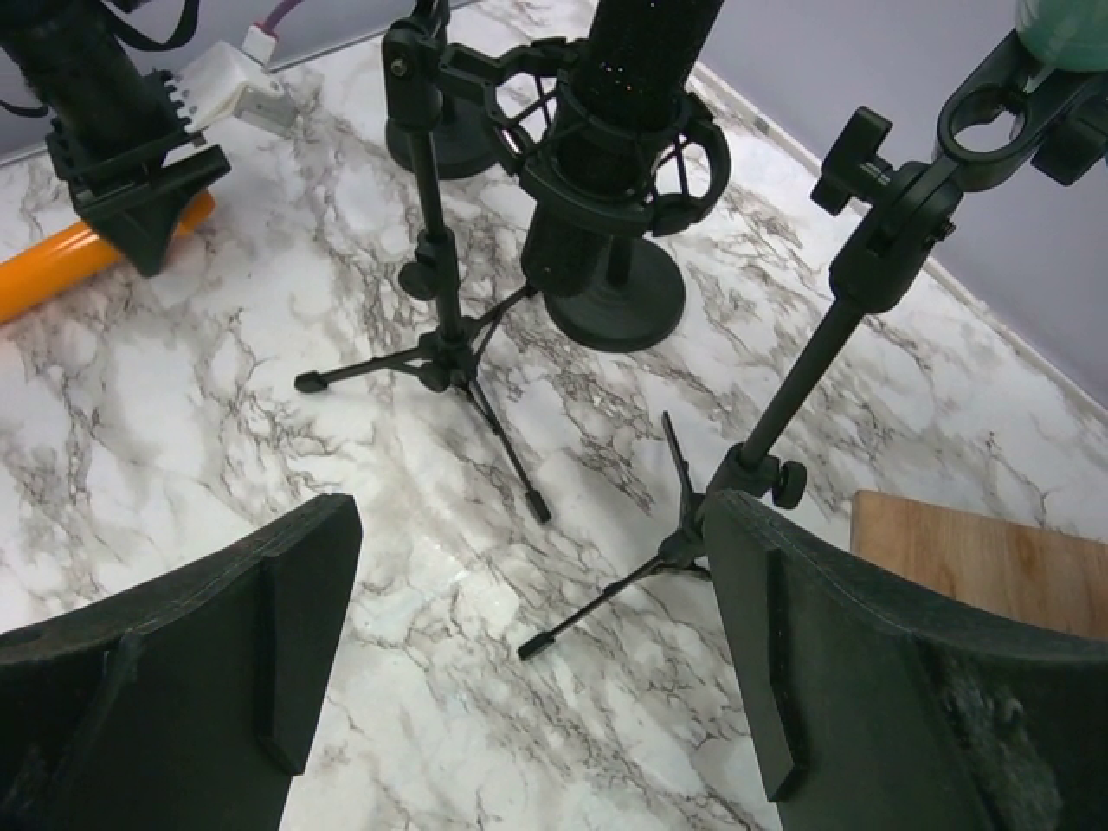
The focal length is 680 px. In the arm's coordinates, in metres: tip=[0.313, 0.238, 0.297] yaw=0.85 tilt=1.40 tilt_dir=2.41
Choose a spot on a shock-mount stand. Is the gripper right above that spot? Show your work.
Shock-mount stand: at (1060, 137)
Where the gripper would land: (517, 697)
Gap right in the image ≈ 0.120 m
Gap up in the image ≈ 0.074 m
Image right, in the arm's axes = (cos(yaw), sin(yaw)) = (cos(0.85), sin(0.85)) = (0.660, 0.751)
Image up, in the arm's axes = (-sin(yaw), cos(yaw)) = (-0.751, 0.660)
Move = gap right * image right + gap up * image up = 0.120 * (0.660, 0.751) + 0.074 * (-0.751, 0.660) = (0.024, 0.139) m
New position = tip + move = (0.313, 0.238) + (0.024, 0.139) = (0.337, 0.377) m
Distance to move = sqrt(0.024^2 + 0.139^2) = 0.141 m
Lined up (within 0.02 m)? 0.141 >= 0.02, so no
